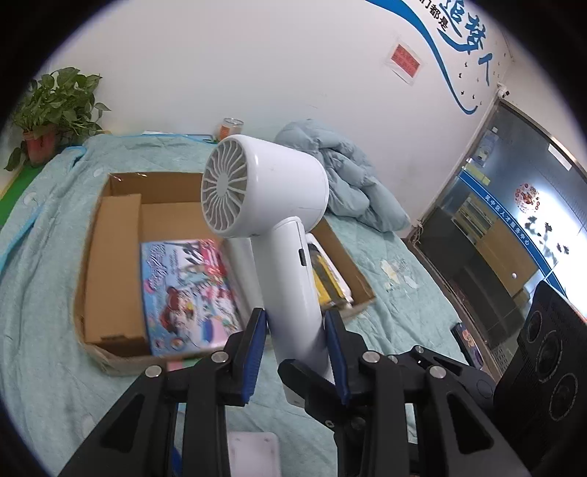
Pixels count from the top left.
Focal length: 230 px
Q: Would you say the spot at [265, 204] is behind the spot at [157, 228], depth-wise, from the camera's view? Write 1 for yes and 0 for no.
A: 0
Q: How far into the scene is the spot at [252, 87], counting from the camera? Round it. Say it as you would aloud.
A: seventy centimetres
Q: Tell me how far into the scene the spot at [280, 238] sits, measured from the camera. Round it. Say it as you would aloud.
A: ten centimetres
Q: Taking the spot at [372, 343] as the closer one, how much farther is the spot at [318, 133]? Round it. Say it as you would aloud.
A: nineteen centimetres
